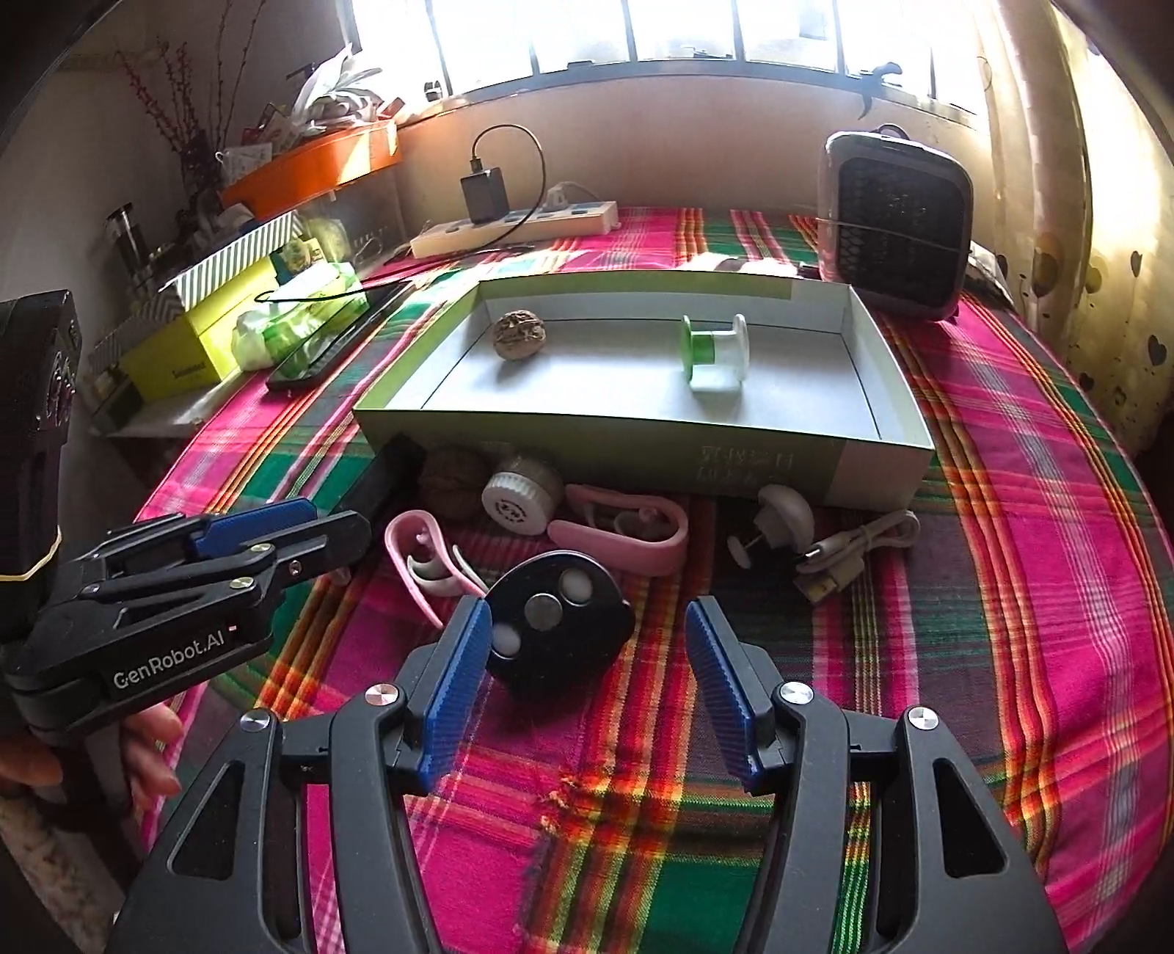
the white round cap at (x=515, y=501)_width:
2.6 cm
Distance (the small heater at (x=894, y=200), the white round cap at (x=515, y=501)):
30.2 cm
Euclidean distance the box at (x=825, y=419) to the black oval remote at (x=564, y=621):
15.2 cm
